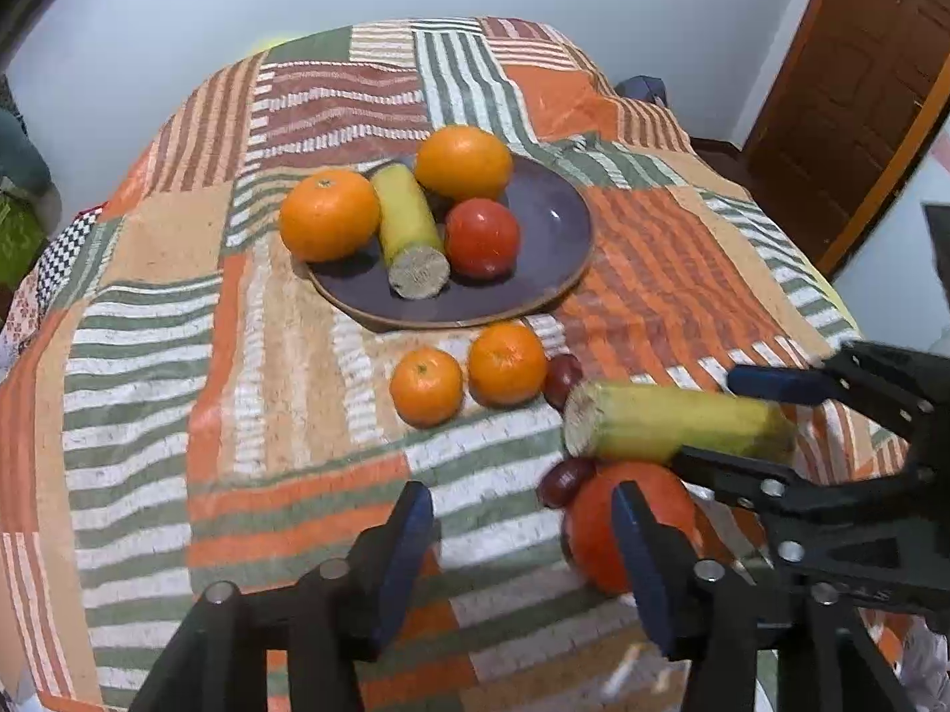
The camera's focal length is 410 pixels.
<question>Is the dark plate at (547, 204) farther from the camera than the striped patchwork cloth at (191, 423)? Answer farther if so, closer if not.</question>
<answer>farther</answer>
<question>When the dark plate at (547, 204) is moved to the striped patchwork cloth at (191, 423), does it go right or left in the photo?</question>
<answer>left</answer>
<question>So in this shot, is the red tomato at (480, 228) right or left of the striped patchwork cloth at (191, 423)?</question>
<answer>right</answer>
<question>Hey, can you tell me if the red tomato at (480, 228) is wider than 30 millimetres? (Y/N)</question>
<answer>Y</answer>
